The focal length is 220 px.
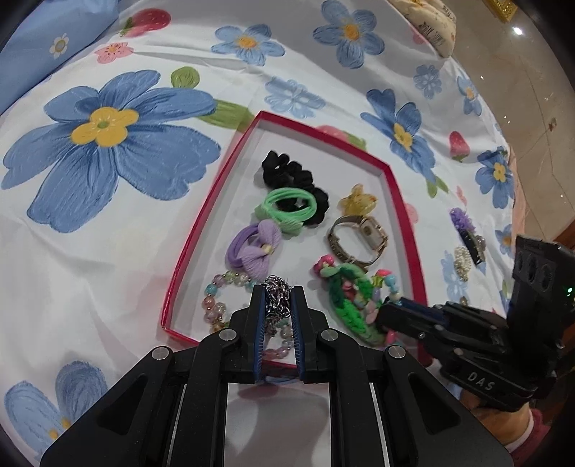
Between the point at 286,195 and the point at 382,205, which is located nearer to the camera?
the point at 286,195

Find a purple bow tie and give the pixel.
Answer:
(253,247)

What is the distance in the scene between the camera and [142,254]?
13.4cm

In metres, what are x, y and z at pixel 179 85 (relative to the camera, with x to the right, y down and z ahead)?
(-0.144, -0.222, 0.247)

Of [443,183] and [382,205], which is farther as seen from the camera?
[443,183]

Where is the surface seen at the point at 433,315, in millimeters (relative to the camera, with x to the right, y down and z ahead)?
(119, 60, 130)

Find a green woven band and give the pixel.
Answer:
(350, 300)

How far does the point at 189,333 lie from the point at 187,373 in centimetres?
6.5

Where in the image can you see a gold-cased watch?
(359, 236)

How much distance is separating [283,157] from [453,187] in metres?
0.623

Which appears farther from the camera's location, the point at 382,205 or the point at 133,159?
the point at 382,205

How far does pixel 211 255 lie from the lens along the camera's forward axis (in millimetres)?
159

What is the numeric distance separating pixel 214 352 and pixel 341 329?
0.124 meters

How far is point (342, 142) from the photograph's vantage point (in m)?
0.295

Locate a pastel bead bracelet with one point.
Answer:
(215, 305)

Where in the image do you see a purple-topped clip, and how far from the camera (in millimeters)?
(463,226), 377 millimeters

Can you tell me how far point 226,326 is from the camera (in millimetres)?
134

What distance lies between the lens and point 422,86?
40.6 cm

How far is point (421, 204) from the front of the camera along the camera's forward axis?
13.26 inches

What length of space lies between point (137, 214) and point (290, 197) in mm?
131

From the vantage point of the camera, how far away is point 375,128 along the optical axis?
1.340ft

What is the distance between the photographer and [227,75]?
11.78 inches

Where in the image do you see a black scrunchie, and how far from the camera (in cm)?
(295,179), 22.9 cm
